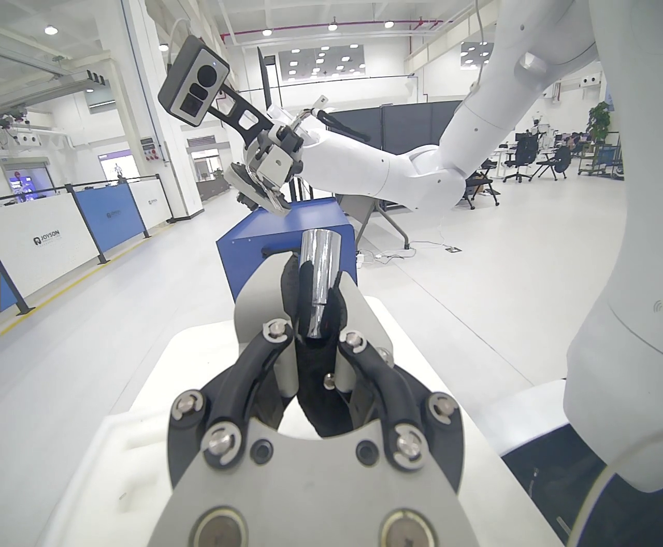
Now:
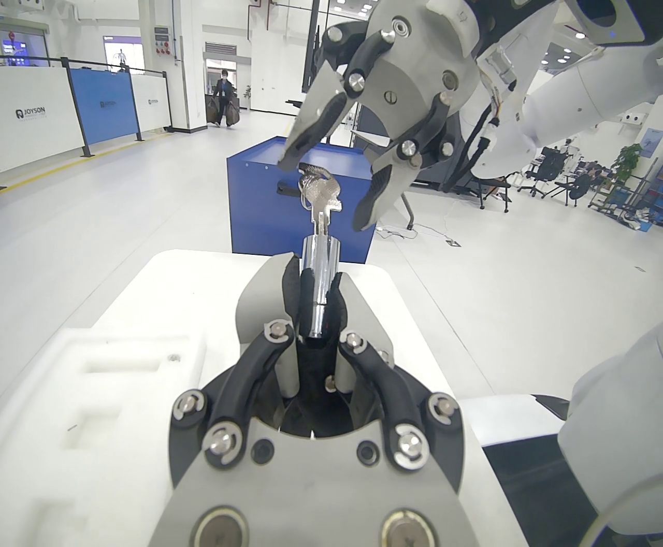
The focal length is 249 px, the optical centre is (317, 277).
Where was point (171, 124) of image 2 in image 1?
[172, 216]
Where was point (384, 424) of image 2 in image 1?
on the gripper
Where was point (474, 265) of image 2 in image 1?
[480, 264]
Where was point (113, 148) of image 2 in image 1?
[125, 250]
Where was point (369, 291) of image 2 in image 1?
hidden
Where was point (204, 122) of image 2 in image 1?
[200, 206]
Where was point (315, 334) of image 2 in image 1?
moved
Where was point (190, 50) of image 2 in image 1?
[175, 150]
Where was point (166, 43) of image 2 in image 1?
[153, 150]
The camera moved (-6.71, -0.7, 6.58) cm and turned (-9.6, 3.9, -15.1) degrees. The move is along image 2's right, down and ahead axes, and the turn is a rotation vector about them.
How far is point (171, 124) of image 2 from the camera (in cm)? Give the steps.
Same point in image 1: (172, 216)
Lens distortion: too large to triangulate
Depth by eye ≈ 525.3 cm
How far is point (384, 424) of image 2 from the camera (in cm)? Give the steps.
Same point in image 1: it moves with the camera, so can't triangulate
Depth by eye ≈ 6.3 cm
